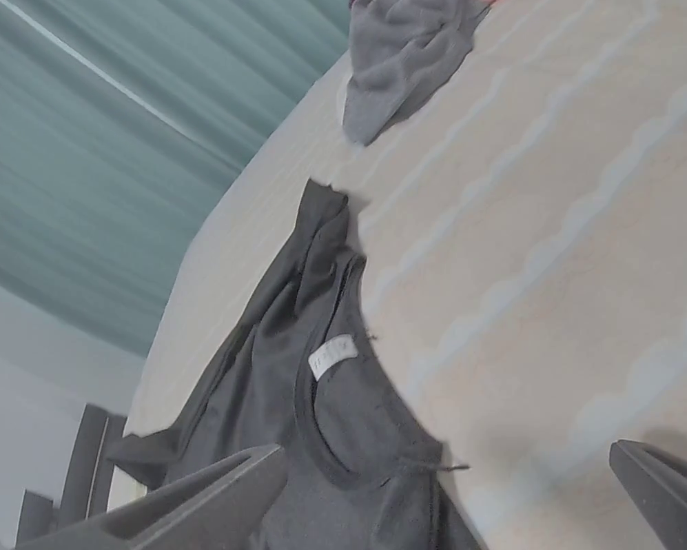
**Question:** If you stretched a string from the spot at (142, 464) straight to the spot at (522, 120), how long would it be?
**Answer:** Around 57.1 centimeters

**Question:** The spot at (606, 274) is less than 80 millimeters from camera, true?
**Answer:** No

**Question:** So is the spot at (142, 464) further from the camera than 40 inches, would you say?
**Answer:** No

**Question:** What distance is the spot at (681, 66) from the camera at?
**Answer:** Around 11.8 centimeters

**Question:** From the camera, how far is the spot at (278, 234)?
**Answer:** Around 50.2 centimeters

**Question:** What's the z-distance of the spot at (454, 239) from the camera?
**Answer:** Around 20.6 centimeters

